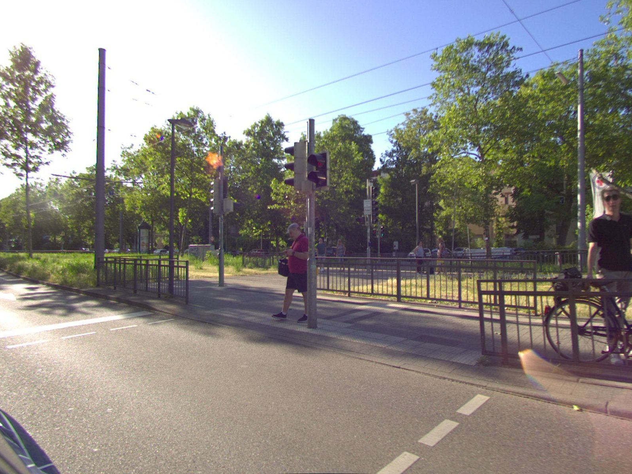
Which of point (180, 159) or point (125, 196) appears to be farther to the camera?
point (125, 196)

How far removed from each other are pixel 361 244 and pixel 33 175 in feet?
119

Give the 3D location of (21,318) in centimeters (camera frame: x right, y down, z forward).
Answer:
(-686, 186, 940)

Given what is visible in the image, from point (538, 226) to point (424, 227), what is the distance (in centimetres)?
1424

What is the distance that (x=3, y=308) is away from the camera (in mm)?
11214

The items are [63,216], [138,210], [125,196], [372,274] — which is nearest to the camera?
[372,274]

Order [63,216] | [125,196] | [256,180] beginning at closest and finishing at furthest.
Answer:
[256,180] → [125,196] → [63,216]

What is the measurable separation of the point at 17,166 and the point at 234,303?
834 inches

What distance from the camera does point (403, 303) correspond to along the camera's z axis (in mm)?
8849

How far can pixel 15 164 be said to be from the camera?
22941 millimetres

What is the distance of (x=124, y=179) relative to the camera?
55114 mm

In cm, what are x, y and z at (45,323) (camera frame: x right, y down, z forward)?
(-582, 181, 864)

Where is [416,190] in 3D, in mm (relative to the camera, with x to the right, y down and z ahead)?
(4934, -2200, 19225)

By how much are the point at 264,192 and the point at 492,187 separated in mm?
21605

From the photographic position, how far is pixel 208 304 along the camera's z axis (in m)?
10.1

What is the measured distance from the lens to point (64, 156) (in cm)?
2592

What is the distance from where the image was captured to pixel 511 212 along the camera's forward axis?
5111 centimetres

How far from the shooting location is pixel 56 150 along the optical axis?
2464cm

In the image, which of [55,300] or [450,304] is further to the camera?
[55,300]

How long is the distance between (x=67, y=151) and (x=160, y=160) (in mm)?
6471

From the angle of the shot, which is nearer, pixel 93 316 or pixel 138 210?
pixel 93 316

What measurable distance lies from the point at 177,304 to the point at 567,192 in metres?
50.3

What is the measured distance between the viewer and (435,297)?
1016 centimetres
